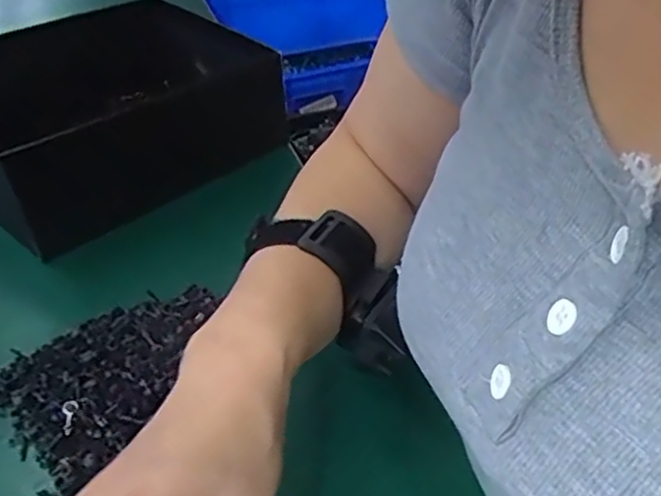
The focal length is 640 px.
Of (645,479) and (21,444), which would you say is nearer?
(645,479)

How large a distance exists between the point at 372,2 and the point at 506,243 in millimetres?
1301

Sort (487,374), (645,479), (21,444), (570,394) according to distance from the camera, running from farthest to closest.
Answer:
1. (21,444)
2. (487,374)
3. (570,394)
4. (645,479)

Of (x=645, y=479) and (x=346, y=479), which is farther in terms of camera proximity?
(x=346, y=479)

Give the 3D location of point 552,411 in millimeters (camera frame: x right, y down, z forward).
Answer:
(69, 51, 189)

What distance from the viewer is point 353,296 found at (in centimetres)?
33.8

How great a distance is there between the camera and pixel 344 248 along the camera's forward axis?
33.3cm

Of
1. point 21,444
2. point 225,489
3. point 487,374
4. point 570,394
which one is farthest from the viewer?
point 21,444

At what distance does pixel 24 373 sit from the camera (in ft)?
1.268

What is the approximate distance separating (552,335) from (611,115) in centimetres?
7.1

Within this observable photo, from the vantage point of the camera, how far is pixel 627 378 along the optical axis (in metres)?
0.173

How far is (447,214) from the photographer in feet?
0.820

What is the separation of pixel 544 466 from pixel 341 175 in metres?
0.226

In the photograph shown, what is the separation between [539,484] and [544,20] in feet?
0.485

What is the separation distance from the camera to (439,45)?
11.37 inches

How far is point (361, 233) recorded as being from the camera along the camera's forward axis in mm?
348

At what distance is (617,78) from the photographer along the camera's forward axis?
0.614 feet

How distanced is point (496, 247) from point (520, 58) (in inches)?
2.58

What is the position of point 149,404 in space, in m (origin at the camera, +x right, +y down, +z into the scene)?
(-0.094, 0.084, 0.361)

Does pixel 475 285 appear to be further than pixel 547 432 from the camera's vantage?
Yes

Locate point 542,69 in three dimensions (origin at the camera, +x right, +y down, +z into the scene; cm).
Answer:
(7.0, -5.9, 20.4)

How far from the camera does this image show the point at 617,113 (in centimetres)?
18.8

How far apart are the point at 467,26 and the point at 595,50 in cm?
8.8
